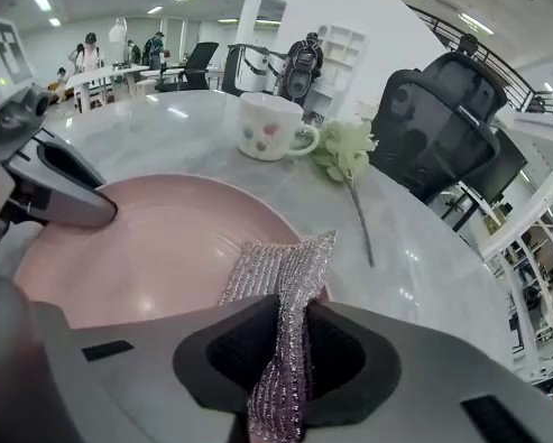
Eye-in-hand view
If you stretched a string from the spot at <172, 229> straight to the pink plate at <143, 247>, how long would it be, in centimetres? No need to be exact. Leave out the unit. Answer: 3
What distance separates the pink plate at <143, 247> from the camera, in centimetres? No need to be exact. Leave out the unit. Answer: 13
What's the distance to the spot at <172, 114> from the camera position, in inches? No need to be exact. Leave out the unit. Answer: 13
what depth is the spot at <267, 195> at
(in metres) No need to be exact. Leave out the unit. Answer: 0.22
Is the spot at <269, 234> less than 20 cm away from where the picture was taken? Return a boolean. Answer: true
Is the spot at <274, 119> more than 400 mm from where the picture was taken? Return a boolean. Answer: false
